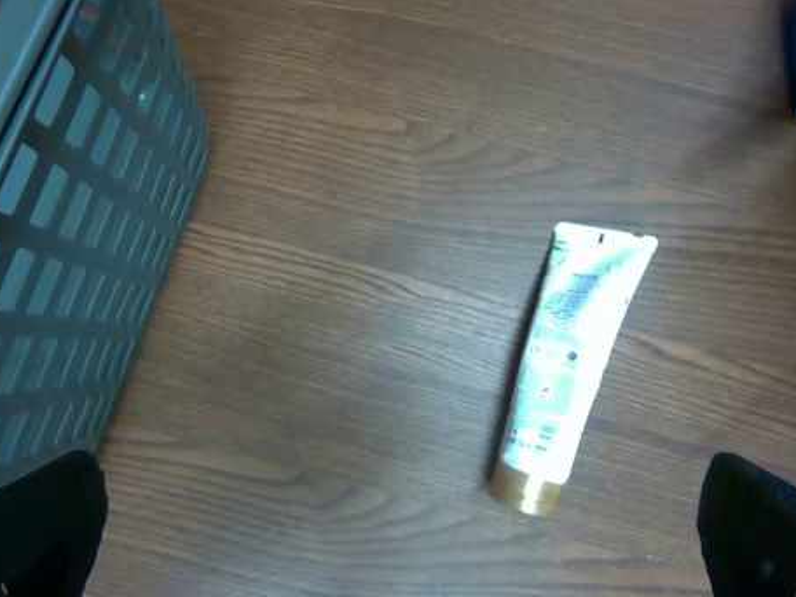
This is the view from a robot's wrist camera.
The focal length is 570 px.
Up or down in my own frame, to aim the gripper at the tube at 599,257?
down
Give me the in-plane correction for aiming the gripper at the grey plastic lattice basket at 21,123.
5.0 inches left, 1.5 inches up
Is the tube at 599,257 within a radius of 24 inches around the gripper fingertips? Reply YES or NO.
YES
